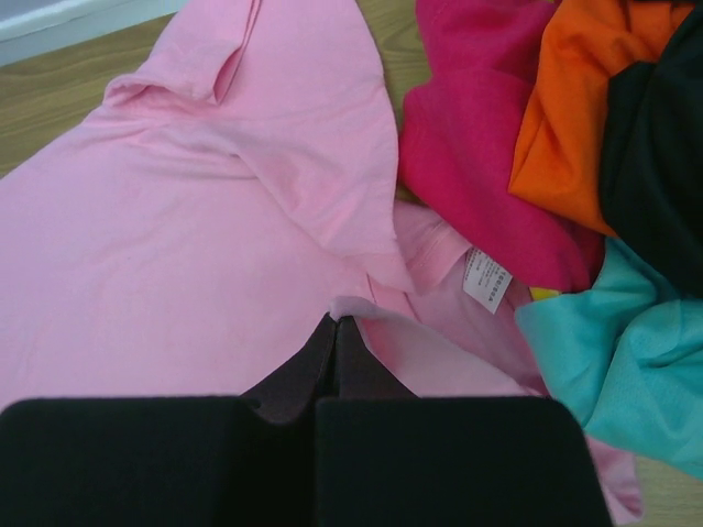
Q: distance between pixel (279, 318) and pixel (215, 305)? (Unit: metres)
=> 0.050 m
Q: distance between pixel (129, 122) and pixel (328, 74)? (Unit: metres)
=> 0.157 m
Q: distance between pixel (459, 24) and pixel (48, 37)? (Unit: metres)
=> 0.344 m
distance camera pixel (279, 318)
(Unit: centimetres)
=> 28.7 cm
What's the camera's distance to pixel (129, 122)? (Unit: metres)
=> 0.320 m
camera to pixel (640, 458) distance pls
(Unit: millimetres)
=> 229 mm
